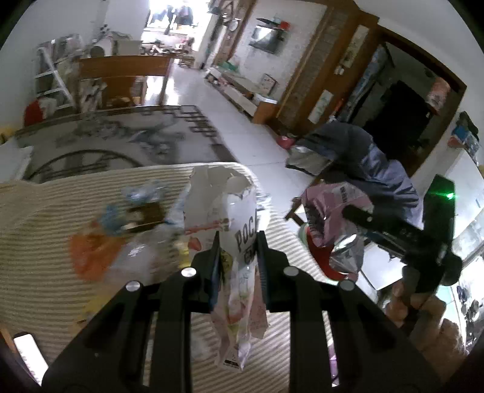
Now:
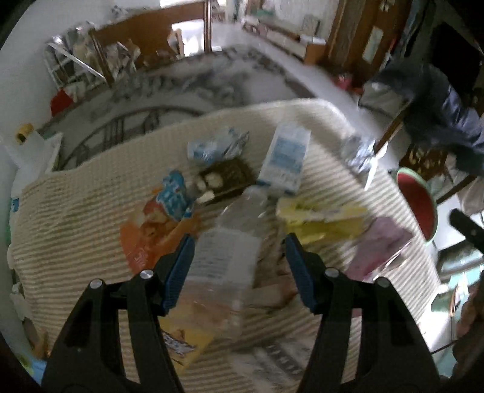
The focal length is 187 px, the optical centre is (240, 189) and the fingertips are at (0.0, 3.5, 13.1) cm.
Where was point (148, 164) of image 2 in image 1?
[96, 195]
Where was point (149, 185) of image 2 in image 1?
[94, 211]
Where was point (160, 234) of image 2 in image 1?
[98, 243]
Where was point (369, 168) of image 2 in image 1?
[259, 218]
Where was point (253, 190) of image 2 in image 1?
[161, 226]
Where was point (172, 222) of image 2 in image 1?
[107, 237]
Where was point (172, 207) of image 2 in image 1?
[108, 227]
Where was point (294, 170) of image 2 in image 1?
[197, 215]
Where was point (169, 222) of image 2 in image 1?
[106, 236]
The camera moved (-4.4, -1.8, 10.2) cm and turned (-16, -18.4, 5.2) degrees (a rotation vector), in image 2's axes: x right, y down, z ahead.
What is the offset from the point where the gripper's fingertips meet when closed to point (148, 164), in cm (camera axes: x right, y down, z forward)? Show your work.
In image 1: (96, 195)
Lens distortion: too large to triangulate
Depth by eye ≈ 26.3 cm
Right of the camera ≈ -14.2 cm
Down from the camera ≈ -4.0 cm
From the fingertips = (right, down, depth) - fingertips = (-14.2, -4.0, 26.3) - (0.0, 3.5, 13.1) = (-14.2, -7.5, 13.2) cm
Would the fingertips close on that exact spot? no
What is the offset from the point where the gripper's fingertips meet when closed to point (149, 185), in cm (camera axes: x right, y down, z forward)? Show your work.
In image 1: (94, 211)
Lens distortion: too large to triangulate
Depth by eye ≈ 24.6 cm
Right of the camera ≈ -13.1 cm
Down from the camera ≈ -0.5 cm
From the fingertips = (right, down, depth) - fingertips = (-13.1, -0.5, 24.6) - (0.0, 3.5, 13.1) = (-13.1, -4.0, 11.5) cm
Would the fingertips close on that exact spot? no
